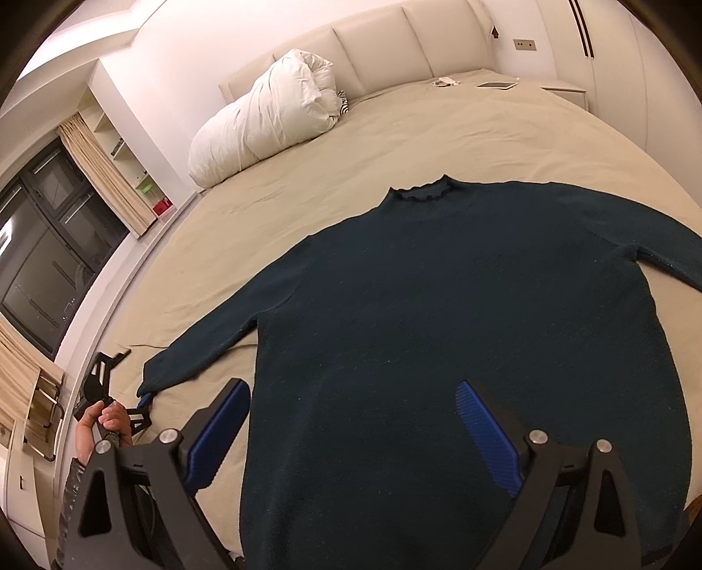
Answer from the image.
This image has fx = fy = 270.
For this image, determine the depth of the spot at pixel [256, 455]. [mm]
242 millimetres
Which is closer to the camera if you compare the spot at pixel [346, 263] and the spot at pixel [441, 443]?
The spot at pixel [441, 443]
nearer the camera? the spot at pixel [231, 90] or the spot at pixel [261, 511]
The spot at pixel [261, 511]
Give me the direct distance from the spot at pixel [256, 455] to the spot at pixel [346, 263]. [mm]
264 millimetres
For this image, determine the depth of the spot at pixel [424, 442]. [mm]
185 millimetres
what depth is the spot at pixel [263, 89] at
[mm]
875 millimetres
